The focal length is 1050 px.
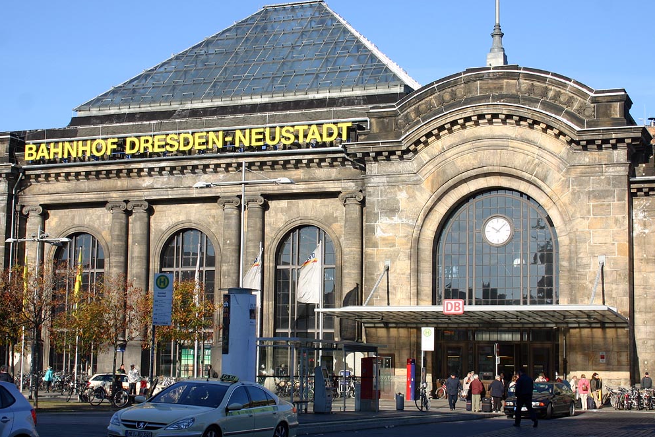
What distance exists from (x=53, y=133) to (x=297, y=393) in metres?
27.4

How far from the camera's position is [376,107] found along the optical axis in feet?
165

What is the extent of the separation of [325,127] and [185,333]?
1194 centimetres

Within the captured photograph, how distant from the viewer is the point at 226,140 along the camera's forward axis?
52862 mm

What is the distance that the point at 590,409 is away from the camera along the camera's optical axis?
4231 cm

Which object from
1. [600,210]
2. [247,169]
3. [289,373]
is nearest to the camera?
[289,373]

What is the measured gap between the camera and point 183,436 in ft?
64.1

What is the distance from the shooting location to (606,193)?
44.6 metres

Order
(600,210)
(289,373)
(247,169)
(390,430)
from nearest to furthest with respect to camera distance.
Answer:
(390,430), (289,373), (600,210), (247,169)

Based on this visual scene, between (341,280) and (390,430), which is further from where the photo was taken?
(341,280)

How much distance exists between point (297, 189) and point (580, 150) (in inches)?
562

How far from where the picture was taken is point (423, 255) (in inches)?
1887

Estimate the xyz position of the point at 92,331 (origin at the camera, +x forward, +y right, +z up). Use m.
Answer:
(48.13, -10.75, -5.13)

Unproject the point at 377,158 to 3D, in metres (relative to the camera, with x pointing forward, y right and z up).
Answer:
(48.85, 2.34, 2.82)

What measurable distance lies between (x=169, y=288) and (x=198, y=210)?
26060mm

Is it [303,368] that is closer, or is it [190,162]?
[303,368]

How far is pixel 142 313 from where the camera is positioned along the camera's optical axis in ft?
166

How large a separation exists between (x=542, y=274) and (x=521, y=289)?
1153 millimetres

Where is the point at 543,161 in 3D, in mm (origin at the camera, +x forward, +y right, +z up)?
(45906, 9523, 2512)

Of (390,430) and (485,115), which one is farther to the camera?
(485,115)

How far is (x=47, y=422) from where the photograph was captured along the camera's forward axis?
94.4 feet

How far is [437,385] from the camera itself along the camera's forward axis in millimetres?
48279

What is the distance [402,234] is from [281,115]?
33.5 ft
